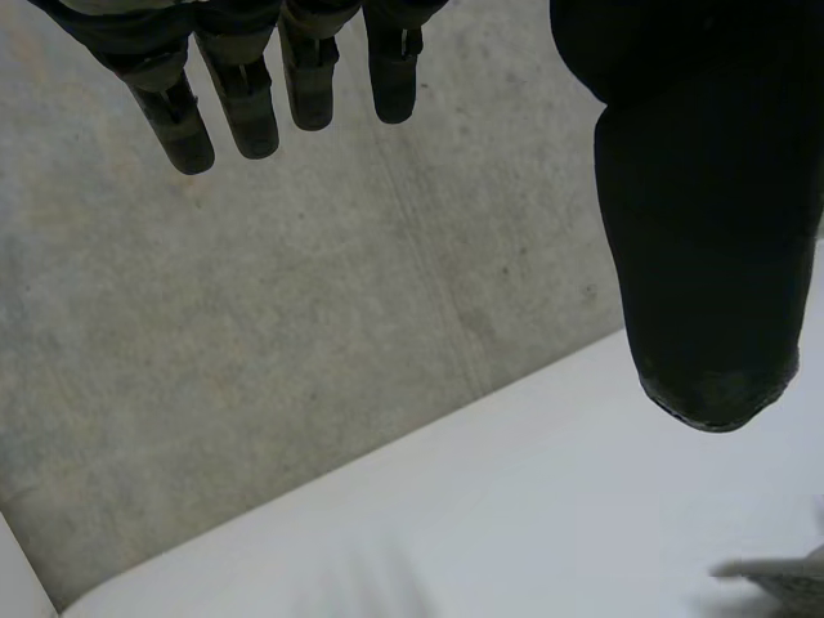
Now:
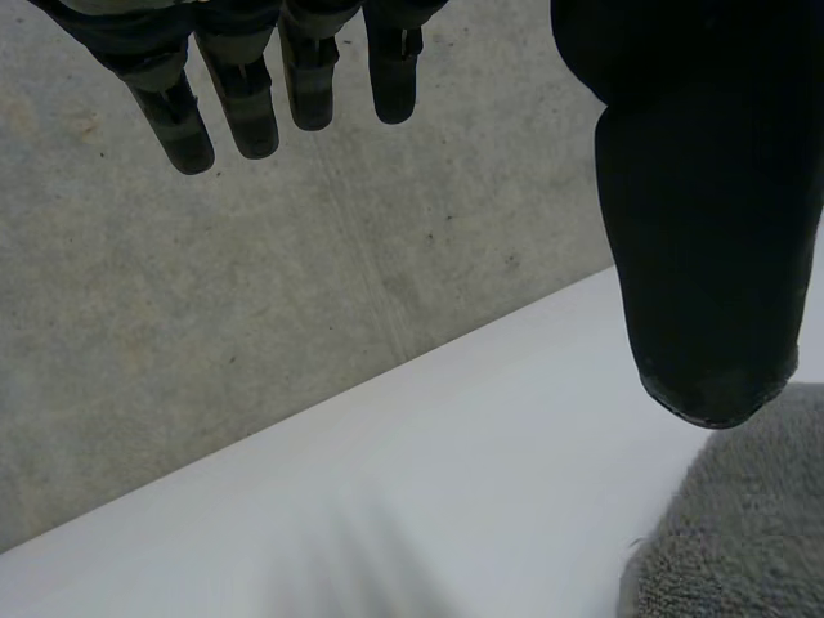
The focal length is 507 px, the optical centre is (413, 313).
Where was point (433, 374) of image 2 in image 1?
[513, 410]
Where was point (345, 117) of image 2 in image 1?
[421, 157]
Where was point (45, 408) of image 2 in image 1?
[142, 444]
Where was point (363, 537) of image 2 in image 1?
[460, 585]
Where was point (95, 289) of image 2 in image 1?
[188, 329]
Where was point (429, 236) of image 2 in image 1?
[504, 270]
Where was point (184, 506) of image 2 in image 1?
[272, 544]
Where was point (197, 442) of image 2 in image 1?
[280, 478]
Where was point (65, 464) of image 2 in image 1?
[158, 497]
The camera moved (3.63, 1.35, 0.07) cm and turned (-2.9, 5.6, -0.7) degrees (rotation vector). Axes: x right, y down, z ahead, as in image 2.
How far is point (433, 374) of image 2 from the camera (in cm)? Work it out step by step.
Match in image 1: (513, 410)
Lens distortion: small
Corrected for the turn = (513, 410) rotated by (2.9, -5.6, 0.7) degrees = (461, 383)
Parallax in x = 461 - 433 = 28 px
Pixels from centre = 461 - 413 = 48 px
Depth = (focal length * move right - pixels from centre * move ahead) / parallax = (507 * 3.63 - 48 * 0.07) / 28 = (1840.41 - 3.36) / 28 = 1837.05 / 28 = 65.6 cm
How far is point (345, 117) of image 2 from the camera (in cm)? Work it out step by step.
Match in image 1: (421, 157)
Lens distortion: small
Corrected for the turn = (421, 157) rotated by (2.9, -5.6, 0.7) degrees = (373, 128)
Parallax in x = 373 - 345 = 28 px
Pixels from centre = 373 - 413 = -40 px
Depth = (focal length * move right - pixels from centre * move ahead) / parallax = (507 * 3.63 - (-40) * 0.07) / 28 = (1840.41 - (-2.8)) / 28 = 1843.21 / 28 = 65.8 cm
